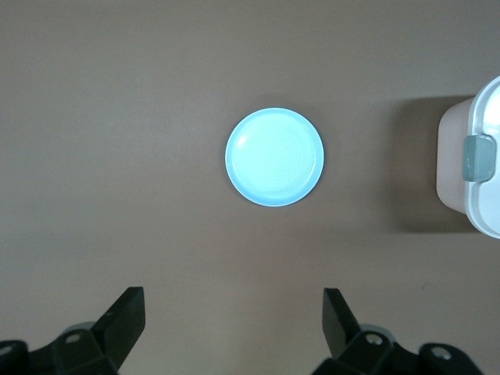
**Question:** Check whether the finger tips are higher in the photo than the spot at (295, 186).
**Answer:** No.

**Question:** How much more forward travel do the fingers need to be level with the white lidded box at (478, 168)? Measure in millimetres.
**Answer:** The approach-axis offset between the TCP and the white lidded box at (478, 168) is 260 mm.

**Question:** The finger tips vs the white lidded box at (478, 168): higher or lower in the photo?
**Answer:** In the photo, the finger tips appear lower than the white lidded box at (478, 168).

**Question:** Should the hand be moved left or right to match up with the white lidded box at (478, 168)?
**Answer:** Relative to my fingers, the white lidded box at (478, 168) is on my right.

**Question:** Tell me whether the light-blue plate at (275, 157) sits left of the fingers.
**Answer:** No

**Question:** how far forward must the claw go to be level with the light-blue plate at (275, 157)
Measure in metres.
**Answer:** The light-blue plate at (275, 157) lies ahead of the gripper tips, along the gripper axis, by 0.430 m.

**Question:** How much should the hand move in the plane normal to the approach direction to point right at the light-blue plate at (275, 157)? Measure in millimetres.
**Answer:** In gripper coordinates, pointing the fingers straight at the light-blue plate at (275, 157) calls for a shift of 54 mm to the right and 89 mm up.

